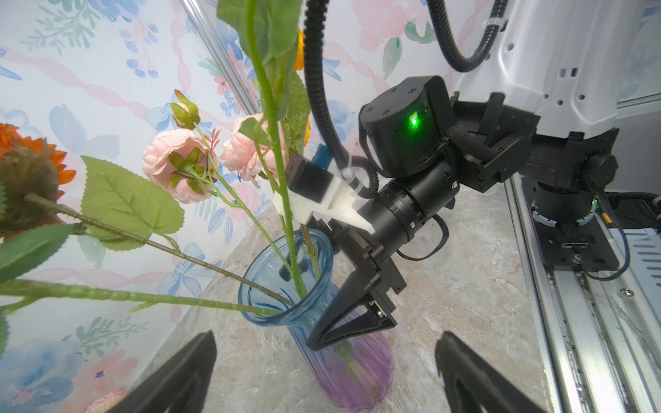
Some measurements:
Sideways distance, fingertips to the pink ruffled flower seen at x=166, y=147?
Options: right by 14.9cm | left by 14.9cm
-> left by 14.9cm
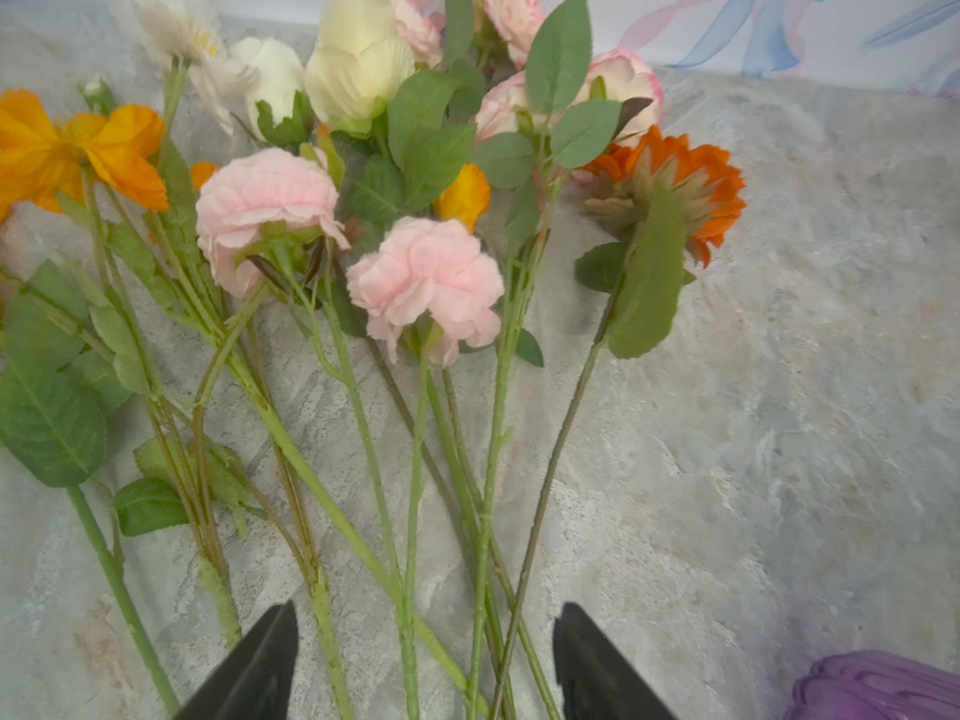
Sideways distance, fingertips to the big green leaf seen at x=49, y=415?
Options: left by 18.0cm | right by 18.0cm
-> left by 18.0cm
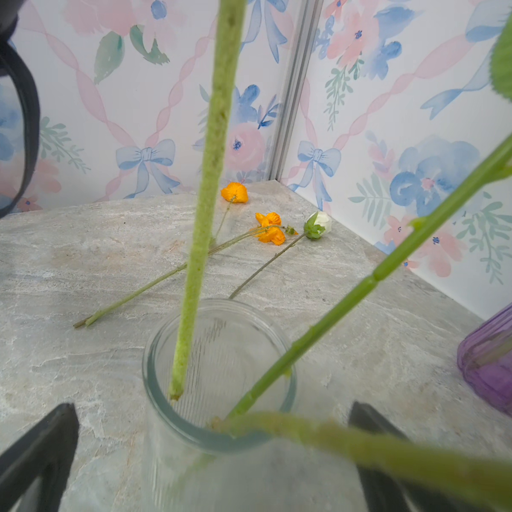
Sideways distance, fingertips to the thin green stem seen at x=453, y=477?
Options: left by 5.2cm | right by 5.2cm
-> right by 5.2cm
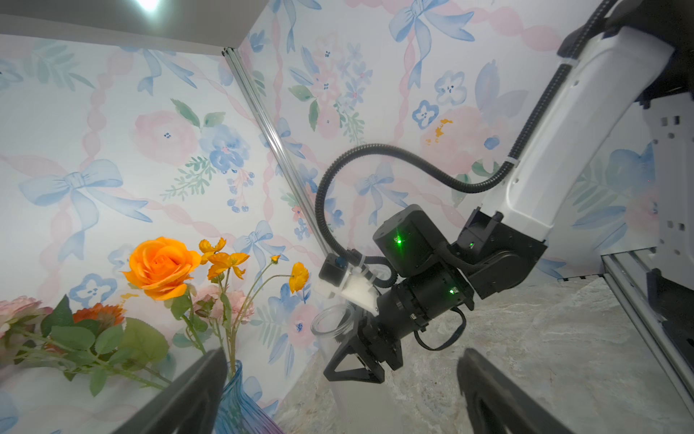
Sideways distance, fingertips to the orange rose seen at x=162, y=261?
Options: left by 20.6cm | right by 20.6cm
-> left by 20.6cm
